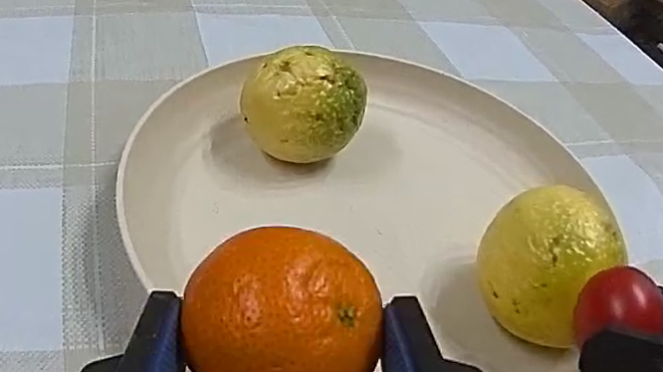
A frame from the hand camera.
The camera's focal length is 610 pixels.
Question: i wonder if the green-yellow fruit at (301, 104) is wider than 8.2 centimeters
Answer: No

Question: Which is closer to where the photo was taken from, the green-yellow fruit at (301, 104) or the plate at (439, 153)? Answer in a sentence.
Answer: Depth-wise, of the green-yellow fruit at (301, 104) and the plate at (439, 153), the nearer is the green-yellow fruit.

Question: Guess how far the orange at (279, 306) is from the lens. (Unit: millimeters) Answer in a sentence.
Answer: The z-distance from the camera to the orange at (279, 306) is 105 millimeters.

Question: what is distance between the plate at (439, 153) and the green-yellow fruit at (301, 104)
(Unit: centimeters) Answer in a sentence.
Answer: The 3D distance between the plate at (439, 153) and the green-yellow fruit at (301, 104) comes to 9.4 centimeters.

